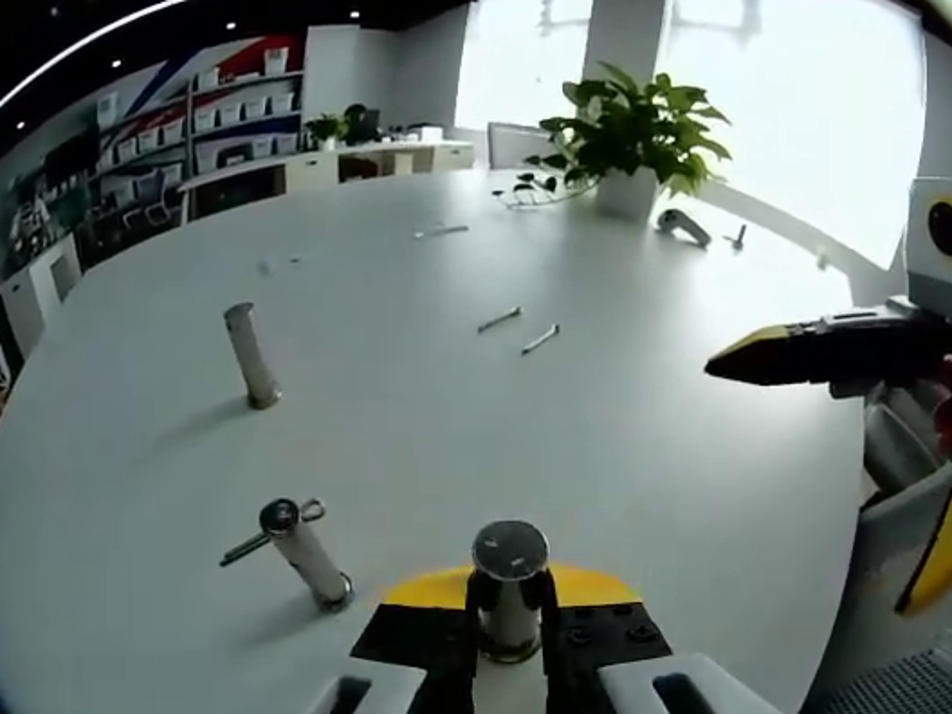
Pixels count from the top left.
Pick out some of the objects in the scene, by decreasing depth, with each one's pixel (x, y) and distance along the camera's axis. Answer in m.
- white storage bin: [262, 146], 3.135 m
- green potted plant: [325, 128], 2.222 m
- white cabinet: [305, 172], 2.065 m
- green potted plant: [626, 139], 0.602 m

